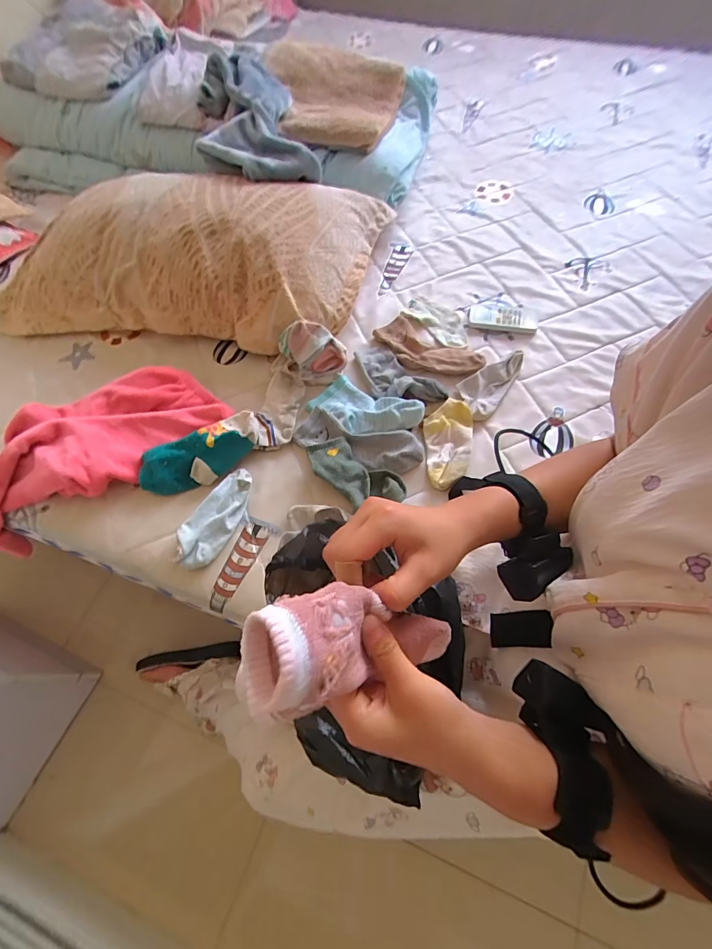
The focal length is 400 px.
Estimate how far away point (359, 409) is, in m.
0.666
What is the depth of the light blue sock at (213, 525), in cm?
61.5
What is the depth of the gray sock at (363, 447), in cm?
65.7
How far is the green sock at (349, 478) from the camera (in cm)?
63.6
